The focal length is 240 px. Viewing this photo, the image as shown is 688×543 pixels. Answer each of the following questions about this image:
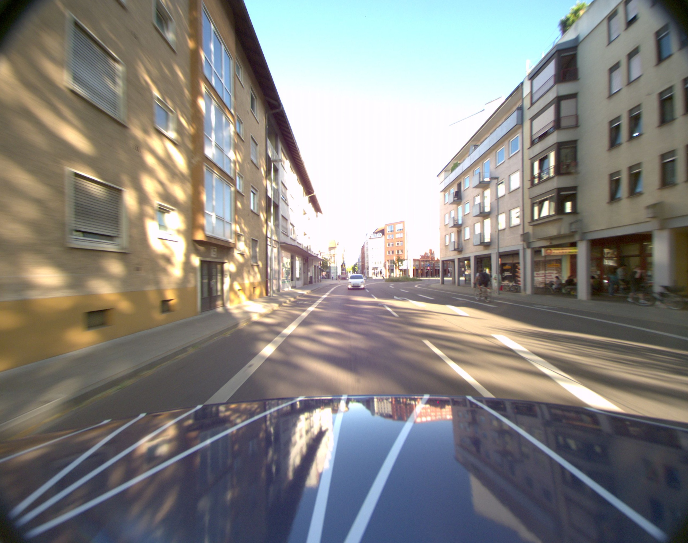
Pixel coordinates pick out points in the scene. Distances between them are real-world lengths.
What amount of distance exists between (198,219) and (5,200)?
4.39 metres

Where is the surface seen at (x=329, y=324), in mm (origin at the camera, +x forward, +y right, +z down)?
(7928, -517, 1644)

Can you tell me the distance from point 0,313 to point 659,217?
63.9ft

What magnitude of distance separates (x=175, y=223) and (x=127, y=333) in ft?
11.2

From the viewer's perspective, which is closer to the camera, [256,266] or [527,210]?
[256,266]

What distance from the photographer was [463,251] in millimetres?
27544

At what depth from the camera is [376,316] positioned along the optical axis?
30.1 feet

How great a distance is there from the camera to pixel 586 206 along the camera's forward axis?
13.2 m

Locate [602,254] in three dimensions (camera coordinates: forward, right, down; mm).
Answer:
(15248, 16223, -1248)

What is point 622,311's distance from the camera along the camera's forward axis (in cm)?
1045

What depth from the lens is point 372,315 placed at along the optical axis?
31.0 ft

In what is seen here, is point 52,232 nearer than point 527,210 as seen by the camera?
Yes

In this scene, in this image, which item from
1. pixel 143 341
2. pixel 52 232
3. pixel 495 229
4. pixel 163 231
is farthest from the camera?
pixel 495 229

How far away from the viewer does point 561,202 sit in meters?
13.8

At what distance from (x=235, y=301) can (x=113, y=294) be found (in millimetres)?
5911

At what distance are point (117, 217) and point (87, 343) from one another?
9.12ft

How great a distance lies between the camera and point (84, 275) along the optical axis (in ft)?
15.8

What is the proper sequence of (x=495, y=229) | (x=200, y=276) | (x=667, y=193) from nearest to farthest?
(x=200, y=276)
(x=667, y=193)
(x=495, y=229)

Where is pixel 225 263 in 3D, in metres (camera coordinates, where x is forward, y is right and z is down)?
(10.18, -5.05, -0.43)

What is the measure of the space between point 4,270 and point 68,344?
160cm

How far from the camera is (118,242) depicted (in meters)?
5.58

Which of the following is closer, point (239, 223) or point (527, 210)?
point (239, 223)

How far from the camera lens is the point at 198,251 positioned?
8.53m
